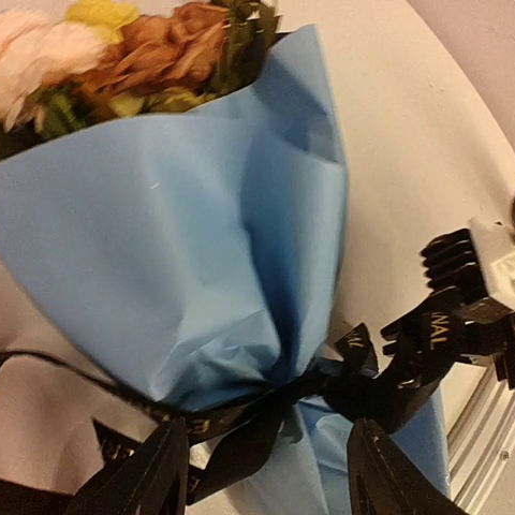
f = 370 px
Of the ribbon at [298, 395] or the flowers at [100, 54], which one would someone be wrong to call the one on the left in this photo? the ribbon
Suppose I rotate this shot 90° counterclockwise to make it portrait. Will the ribbon at [298, 395] sit lower or higher in the frame than the flowers at [100, 54]? higher
If this photo were turned upside down, which would then appear higher in it: the flowers at [100, 54] or the ribbon at [298, 395]? the ribbon
